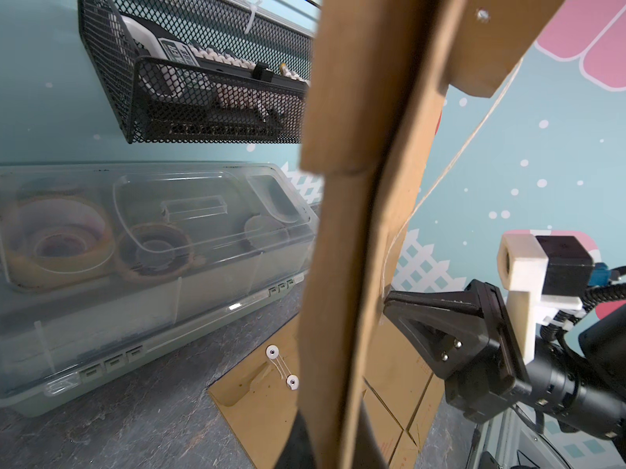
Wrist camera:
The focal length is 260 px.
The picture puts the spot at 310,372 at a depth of 6.8 cm.
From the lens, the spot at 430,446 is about 52.1 cm away.
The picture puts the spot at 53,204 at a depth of 29.8 cm.
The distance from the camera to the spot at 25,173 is 30.4 cm.
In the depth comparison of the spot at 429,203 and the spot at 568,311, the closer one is the spot at 568,311.
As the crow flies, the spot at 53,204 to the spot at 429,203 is 76.5 cm.
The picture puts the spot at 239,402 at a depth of 44.1 cm.
